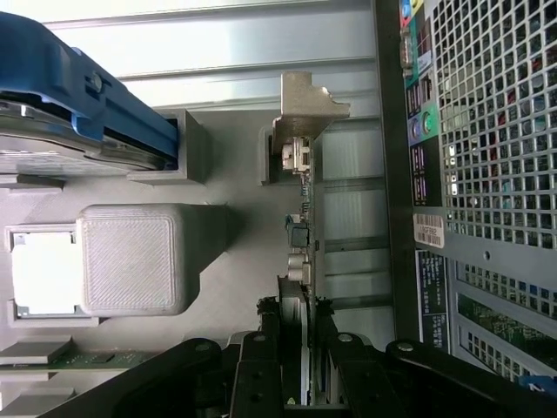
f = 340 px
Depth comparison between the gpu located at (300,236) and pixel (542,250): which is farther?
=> the gpu located at (300,236)
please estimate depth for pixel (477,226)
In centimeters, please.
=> 14.7 centimeters
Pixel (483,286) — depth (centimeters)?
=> 17.8 centimeters
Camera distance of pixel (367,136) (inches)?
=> 8.9 inches
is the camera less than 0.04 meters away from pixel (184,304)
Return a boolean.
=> false
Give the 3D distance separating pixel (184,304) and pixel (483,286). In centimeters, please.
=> 16.1 centimeters
